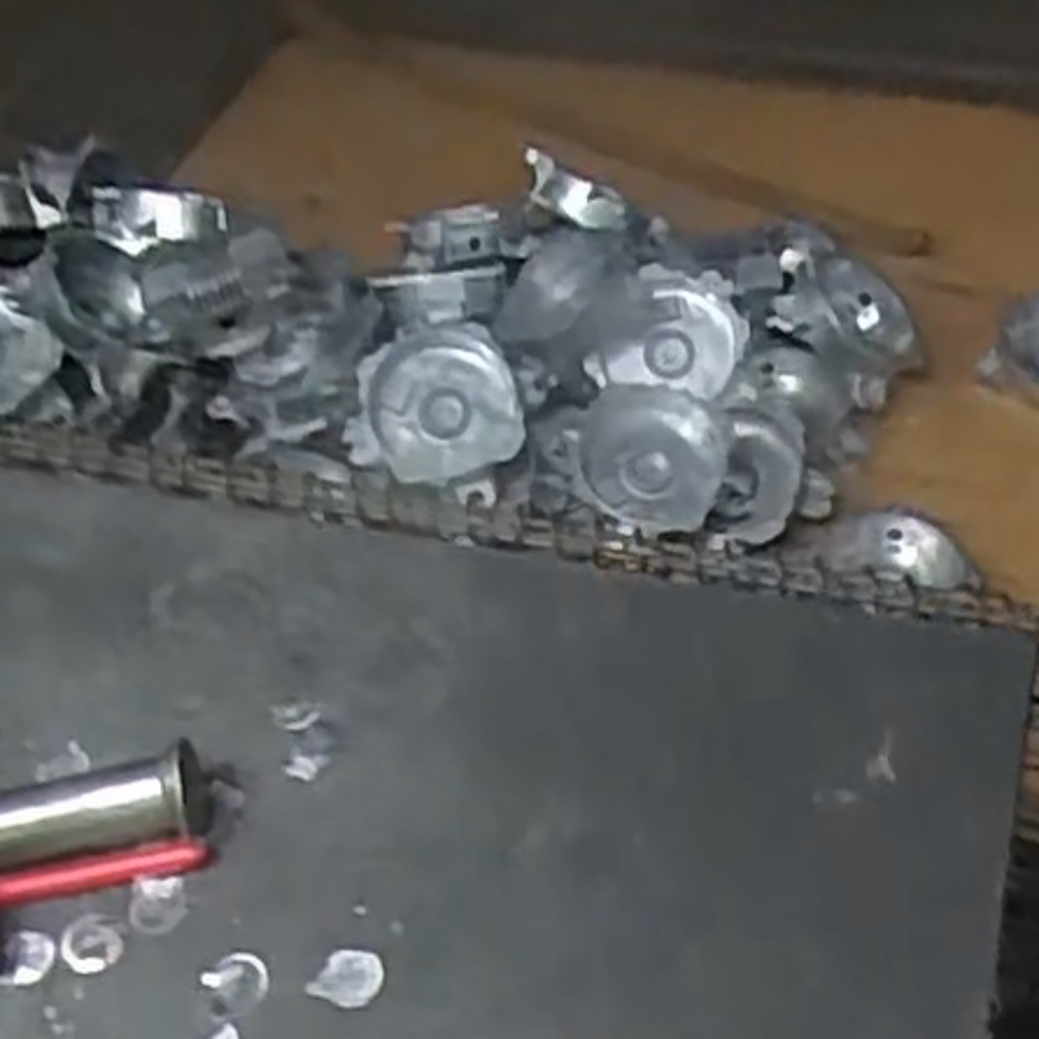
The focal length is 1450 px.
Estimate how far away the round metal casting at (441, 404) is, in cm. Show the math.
Opposite edges: (358, 414), (526, 414)
Real size ≈ 13.8 cm
Size in the image = 526 − 358 = 168 px
Depth = focal length × real size ÷ size in the image = 1450 × 13.8 ÷ 168 = 119.1 cm
